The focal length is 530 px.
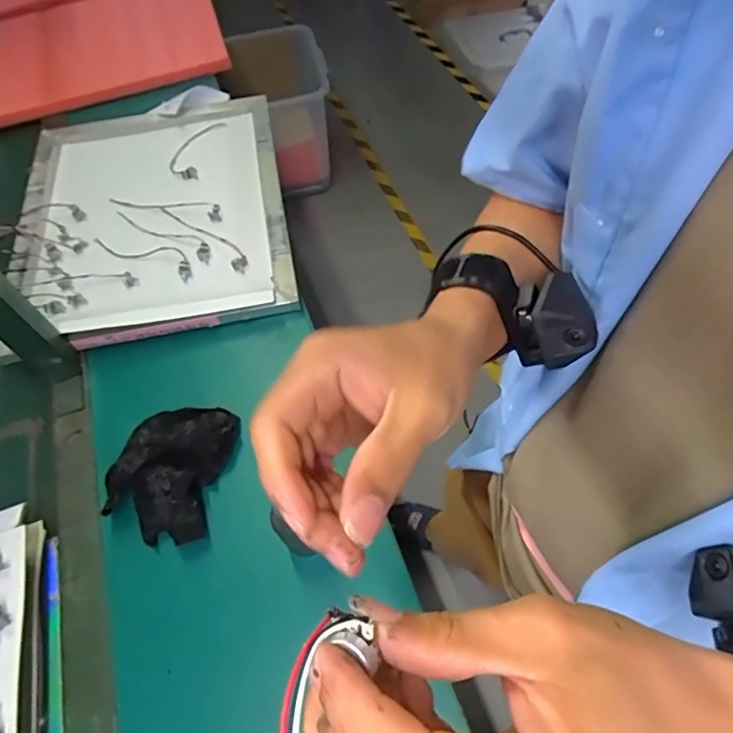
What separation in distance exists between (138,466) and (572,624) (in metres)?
0.521

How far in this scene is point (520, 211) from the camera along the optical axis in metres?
0.369

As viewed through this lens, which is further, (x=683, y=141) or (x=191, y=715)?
(x=191, y=715)

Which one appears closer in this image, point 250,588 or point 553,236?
point 553,236

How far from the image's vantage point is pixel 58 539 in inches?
23.52

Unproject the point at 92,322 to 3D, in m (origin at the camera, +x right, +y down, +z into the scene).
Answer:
(-0.361, -0.058, 0.700)

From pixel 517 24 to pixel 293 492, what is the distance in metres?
2.544

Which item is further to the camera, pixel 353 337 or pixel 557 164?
pixel 557 164

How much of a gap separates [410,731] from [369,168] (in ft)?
6.826

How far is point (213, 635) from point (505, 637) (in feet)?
1.570

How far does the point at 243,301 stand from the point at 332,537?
56.0 centimetres

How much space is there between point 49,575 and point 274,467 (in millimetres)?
525

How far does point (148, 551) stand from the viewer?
573mm

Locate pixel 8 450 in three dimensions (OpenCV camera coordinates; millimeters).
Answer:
(-451, 106, 671)

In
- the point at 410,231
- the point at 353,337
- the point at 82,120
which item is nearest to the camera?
the point at 353,337

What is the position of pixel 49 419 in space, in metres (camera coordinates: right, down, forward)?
(-0.404, 0.067, 0.677)

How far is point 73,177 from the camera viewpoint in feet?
2.972

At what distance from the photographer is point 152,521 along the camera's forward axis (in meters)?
0.584

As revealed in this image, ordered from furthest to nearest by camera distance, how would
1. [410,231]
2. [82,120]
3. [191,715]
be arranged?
[410,231] > [82,120] > [191,715]

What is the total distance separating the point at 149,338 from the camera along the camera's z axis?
0.731 meters

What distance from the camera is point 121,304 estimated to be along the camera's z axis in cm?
74.1

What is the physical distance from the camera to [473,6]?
2.219 meters

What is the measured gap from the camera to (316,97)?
5.247 ft
